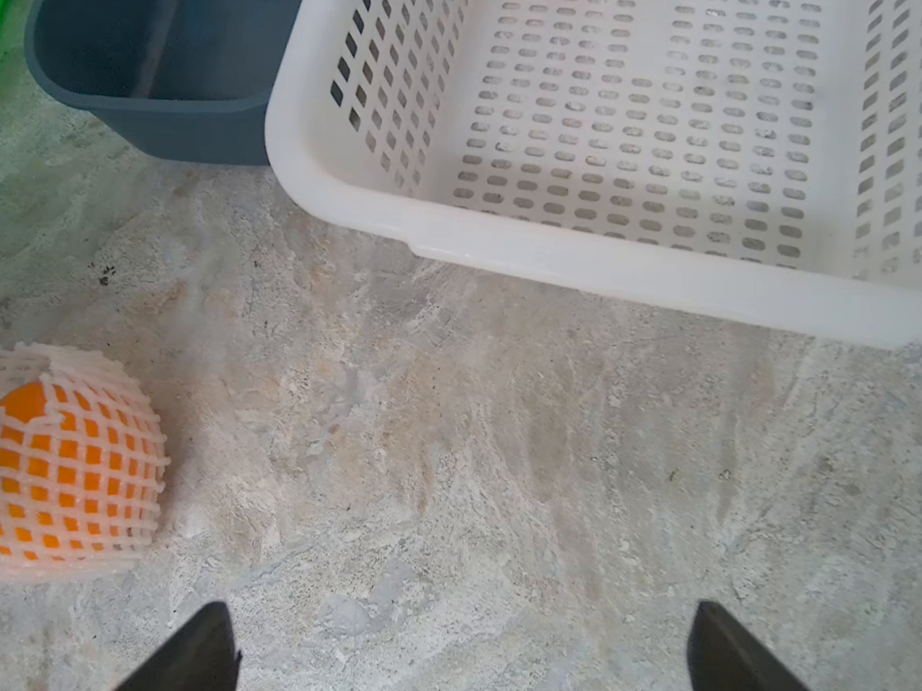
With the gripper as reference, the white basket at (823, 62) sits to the right.
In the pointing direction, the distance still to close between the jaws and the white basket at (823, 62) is 24.0 cm.
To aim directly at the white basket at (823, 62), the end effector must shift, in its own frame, up.
